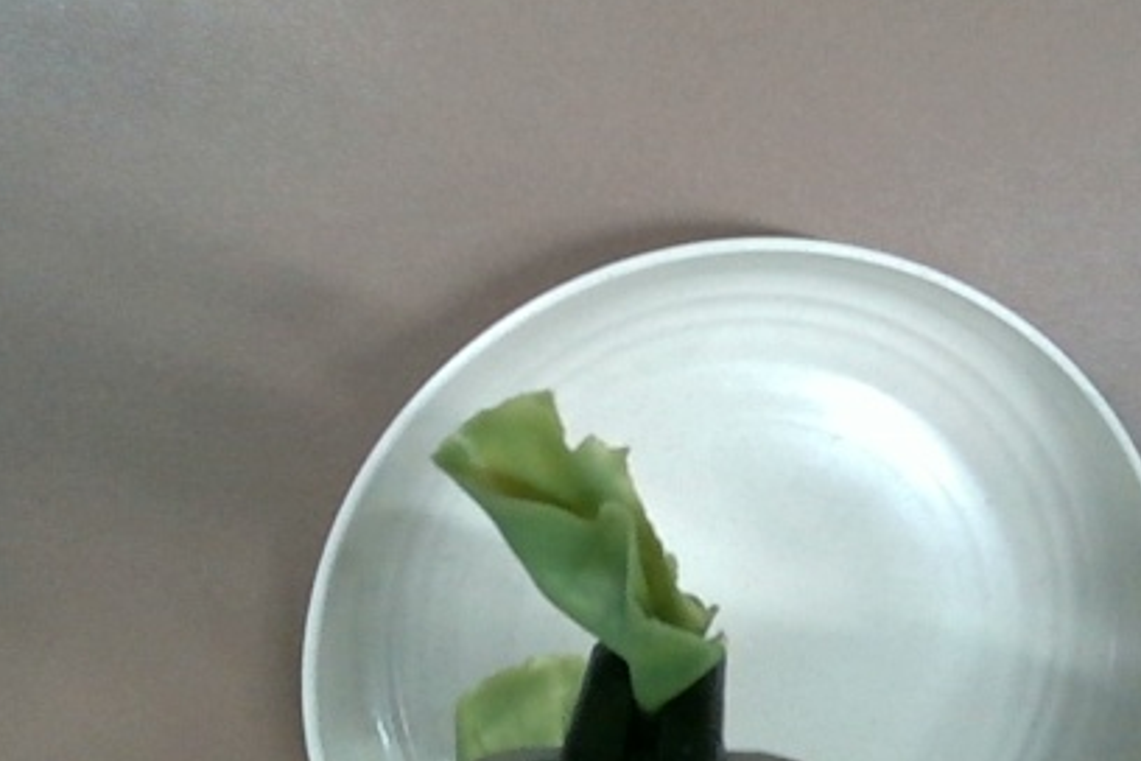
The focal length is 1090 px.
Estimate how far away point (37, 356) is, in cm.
23.8
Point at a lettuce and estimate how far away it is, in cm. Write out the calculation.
Location: (583, 549)
Edges: (493, 410), (706, 673)
Span in the image = √((706 − 493)² + (673 − 410)²) = 338 px
True span ≈ 4.5 cm
Distance = focal length × true span / span in the image = 1090 × 4.5 / 338 = 14.5 cm
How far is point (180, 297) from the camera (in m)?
0.241
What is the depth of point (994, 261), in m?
0.264
